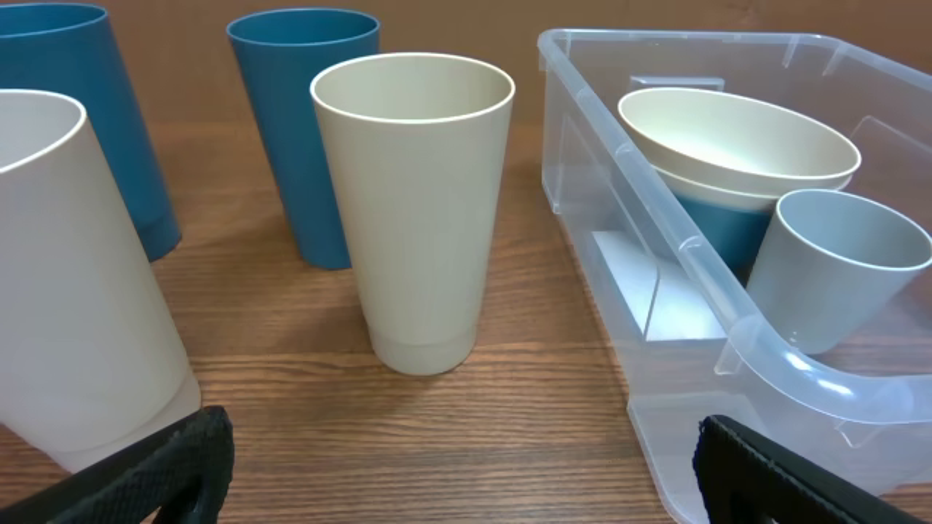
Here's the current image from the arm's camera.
1. right of the claw: the dark blue cup @ <60, 53>?
No
2. right of the claw: the container @ <839, 405>?
Yes
3. right of the claw: the white bowl @ <723, 139>?
Yes
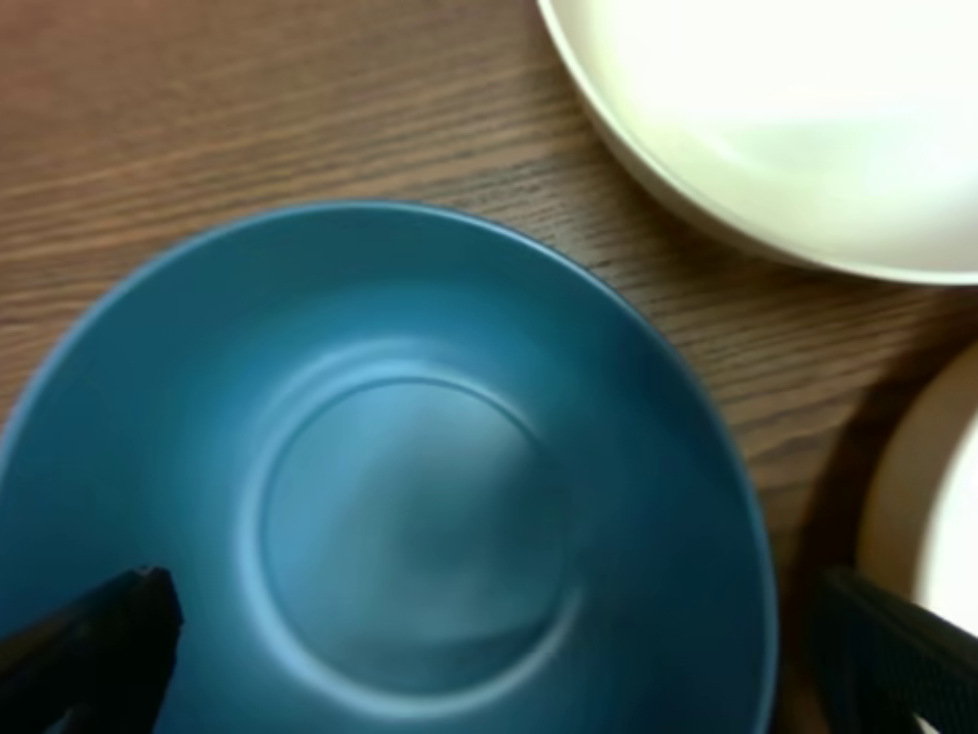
4. right of the claw: the white bowl @ <891, 139>?
Yes
5. right of the claw: the blue bowl @ <361, 421>?
No
